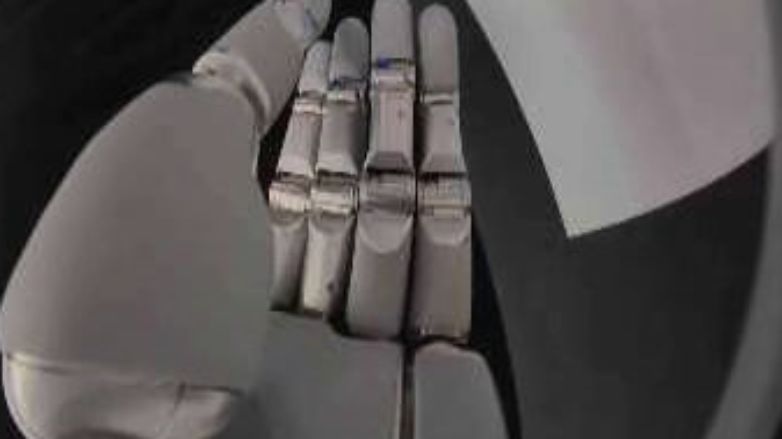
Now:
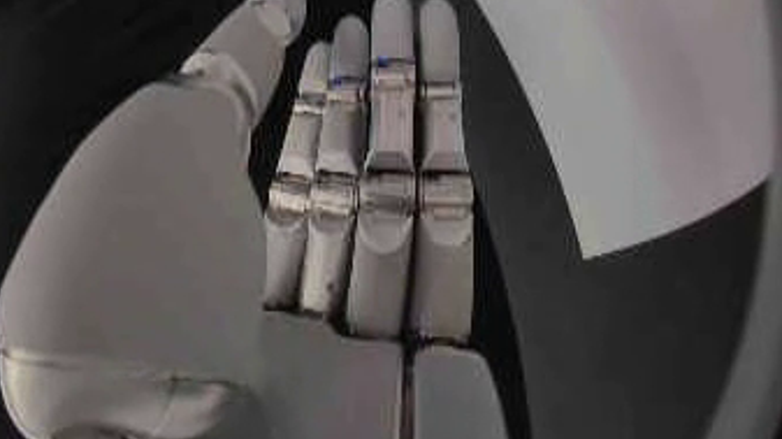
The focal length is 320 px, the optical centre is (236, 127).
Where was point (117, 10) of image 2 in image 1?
[99, 4]
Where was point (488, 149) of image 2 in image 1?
[467, 129]
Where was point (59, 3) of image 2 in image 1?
[41, 0]
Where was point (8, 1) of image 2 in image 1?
out of view
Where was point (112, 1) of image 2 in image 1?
out of view
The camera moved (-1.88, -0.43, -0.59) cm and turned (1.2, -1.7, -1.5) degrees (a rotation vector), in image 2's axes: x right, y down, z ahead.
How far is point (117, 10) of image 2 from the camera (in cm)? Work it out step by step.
In image 1: (99, 4)
Lens distortion: too large to triangulate
Depth: about 103.4 cm
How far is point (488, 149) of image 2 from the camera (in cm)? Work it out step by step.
In image 1: (467, 129)
Lens distortion: too large to triangulate
Depth: about 22.7 cm
